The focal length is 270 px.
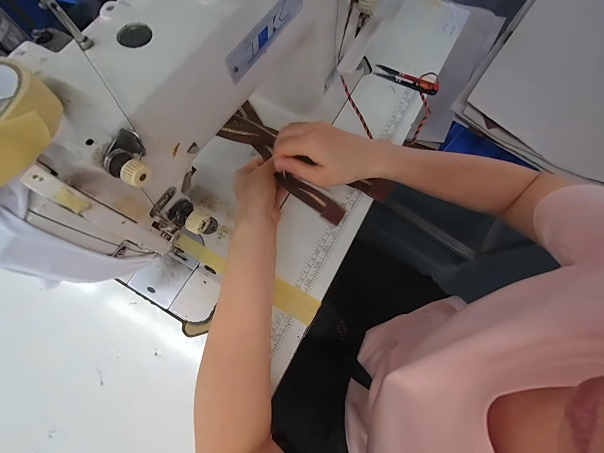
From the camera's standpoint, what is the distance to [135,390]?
14.27 inches

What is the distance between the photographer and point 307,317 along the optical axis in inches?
12.92

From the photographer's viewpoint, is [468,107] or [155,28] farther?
[468,107]

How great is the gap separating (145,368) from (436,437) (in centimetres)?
37.6

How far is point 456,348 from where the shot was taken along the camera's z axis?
23.8 centimetres

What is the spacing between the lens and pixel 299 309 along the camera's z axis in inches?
13.04

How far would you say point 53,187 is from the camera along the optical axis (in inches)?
4.52

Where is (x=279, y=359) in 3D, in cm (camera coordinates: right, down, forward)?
(-4.2, 25.0, 50.4)

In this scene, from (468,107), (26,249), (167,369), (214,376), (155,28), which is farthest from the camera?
(468,107)

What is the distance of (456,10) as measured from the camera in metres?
0.475

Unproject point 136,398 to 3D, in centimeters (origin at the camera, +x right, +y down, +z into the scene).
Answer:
(-22.2, 23.0, 35.9)

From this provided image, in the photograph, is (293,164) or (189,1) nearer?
(189,1)

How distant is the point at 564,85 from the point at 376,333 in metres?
1.178

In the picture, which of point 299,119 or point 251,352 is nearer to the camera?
point 251,352

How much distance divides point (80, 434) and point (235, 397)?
0.231 m

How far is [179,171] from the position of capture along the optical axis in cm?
21.1

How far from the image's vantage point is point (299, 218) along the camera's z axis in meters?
0.368

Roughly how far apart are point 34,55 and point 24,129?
0.302 ft

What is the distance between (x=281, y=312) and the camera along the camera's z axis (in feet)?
1.089

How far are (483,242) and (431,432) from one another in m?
0.933

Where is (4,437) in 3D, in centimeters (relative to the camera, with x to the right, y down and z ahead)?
(-32.2, 22.8, 28.9)

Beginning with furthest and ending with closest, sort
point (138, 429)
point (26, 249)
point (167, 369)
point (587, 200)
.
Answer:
point (167, 369), point (138, 429), point (587, 200), point (26, 249)

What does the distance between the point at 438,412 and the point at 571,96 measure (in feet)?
4.386
